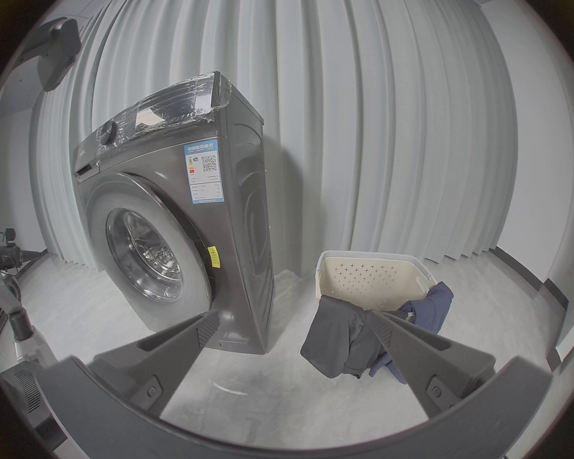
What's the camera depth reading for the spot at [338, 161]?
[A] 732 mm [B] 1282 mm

[A]

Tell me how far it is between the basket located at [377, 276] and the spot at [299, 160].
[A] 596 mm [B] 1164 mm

[A]

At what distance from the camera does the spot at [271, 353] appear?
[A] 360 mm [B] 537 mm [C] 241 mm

[B]

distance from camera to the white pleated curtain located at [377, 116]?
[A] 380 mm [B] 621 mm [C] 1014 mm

[B]

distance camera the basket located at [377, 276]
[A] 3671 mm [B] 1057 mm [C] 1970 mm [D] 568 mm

[D]

